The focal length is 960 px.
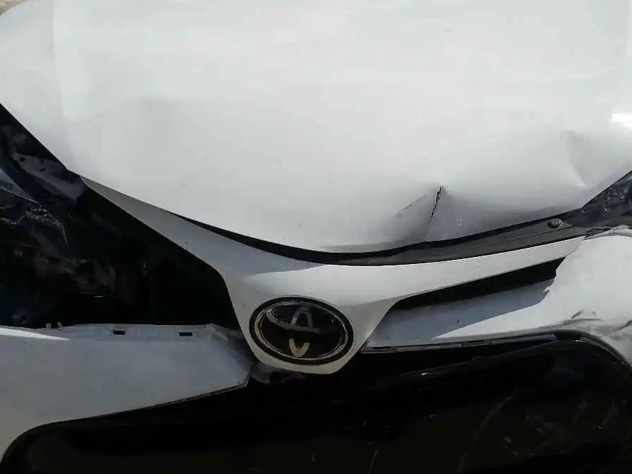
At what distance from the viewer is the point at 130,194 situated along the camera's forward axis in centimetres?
165

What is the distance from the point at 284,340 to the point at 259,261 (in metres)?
0.13

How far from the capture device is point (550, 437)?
1.68m

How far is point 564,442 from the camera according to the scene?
1.69m

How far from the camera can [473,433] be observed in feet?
5.43

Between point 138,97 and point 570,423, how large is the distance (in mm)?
1016

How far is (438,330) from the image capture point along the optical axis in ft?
4.97

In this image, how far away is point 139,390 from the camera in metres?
1.57

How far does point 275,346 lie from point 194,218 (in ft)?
0.85

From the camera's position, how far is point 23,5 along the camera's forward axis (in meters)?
2.58

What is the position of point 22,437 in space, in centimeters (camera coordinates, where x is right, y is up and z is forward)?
(-50, -34, 166)

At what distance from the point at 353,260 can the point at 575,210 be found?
0.40 metres

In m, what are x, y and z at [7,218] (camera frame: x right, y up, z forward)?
(-0.57, 0.04, 1.80)

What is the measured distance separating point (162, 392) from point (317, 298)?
30 cm

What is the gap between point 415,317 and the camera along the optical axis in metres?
1.53

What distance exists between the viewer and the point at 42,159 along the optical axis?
6.04 ft

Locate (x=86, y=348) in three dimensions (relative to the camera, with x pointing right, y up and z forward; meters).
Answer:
(-0.38, -0.18, 1.60)

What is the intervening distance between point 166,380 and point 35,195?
47cm
